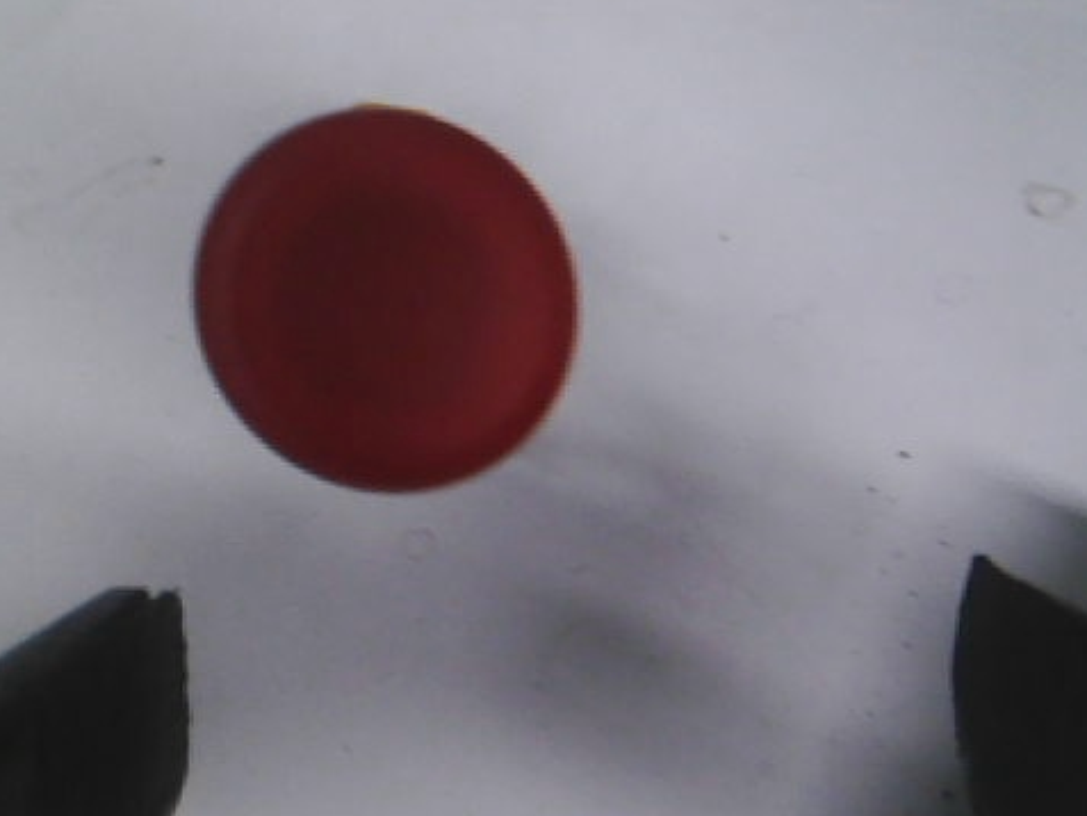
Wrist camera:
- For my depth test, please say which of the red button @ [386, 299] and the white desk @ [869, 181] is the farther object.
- the white desk
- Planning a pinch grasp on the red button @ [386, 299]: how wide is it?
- 3.8 cm
